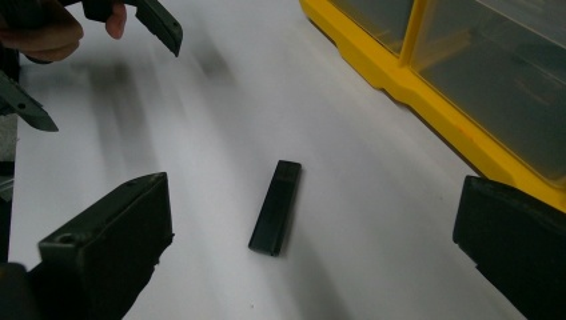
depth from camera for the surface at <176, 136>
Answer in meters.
It's roughly 0.229 m from the lens.
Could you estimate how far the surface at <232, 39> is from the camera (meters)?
That's 0.292 m.
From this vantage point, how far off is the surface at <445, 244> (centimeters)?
I'd say 16.2 cm.
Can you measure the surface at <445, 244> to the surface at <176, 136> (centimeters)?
approx 19.8 cm
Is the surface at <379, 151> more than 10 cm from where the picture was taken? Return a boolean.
true
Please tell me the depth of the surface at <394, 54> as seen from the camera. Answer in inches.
The surface at <394, 54> sits about 8.4 in away.
